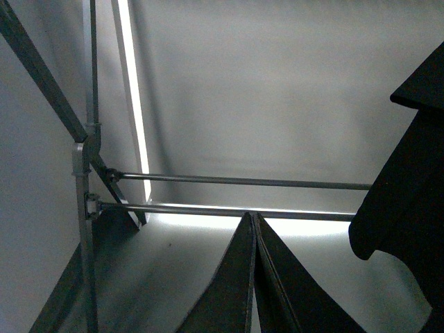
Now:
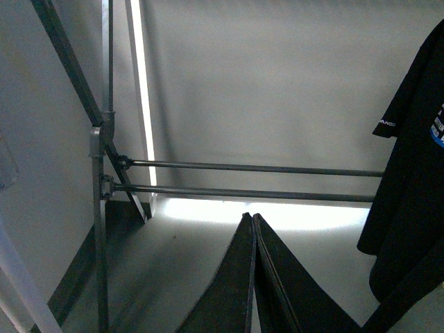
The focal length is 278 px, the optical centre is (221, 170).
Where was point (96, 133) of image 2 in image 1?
[79, 149]
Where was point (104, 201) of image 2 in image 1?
[90, 221]
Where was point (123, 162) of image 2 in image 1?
[112, 175]
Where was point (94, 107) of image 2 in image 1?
[75, 122]
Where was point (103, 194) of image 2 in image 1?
[88, 213]
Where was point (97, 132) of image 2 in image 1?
[80, 148]
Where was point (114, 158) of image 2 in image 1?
[101, 171]
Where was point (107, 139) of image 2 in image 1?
[93, 154]
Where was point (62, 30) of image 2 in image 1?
[31, 42]
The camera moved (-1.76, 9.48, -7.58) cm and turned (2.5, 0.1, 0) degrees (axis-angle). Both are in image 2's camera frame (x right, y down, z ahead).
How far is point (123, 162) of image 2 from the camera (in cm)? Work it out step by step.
Match in image 1: (112, 175)
Lens distortion: small
Corrected for the turn = (112, 175) rotated by (-2.5, -0.1, 0) degrees = (111, 187)
Shift in y = 187 - 162 = 25 px
Pixels from centre = 187 - 170 = 17 px
Depth = (focal length × move down - pixels from centre × move ahead) / shift = (278 × 9.48 - 17 × (-7.58)) / 25 = (2635.44 - (-128.86)) / 25 = 2764.3 / 25 = 110.6 cm
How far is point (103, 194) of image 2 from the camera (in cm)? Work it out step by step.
Match in image 1: (88, 213)
Lens distortion: small
Corrected for the turn = (88, 213) rotated by (-2.5, -0.1, 0) degrees = (86, 226)
Shift in y = 226 - 194 = 32 px
Pixels from centre = 226 - 170 = 56 px
Depth = (focal length × move down - pixels from centre × move ahead) / shift = (278 × 9.48 - 56 × (-7.58)) / 32 = (2635.44 - (-424.48)) / 32 = 3059.92 / 32 = 95.6 cm
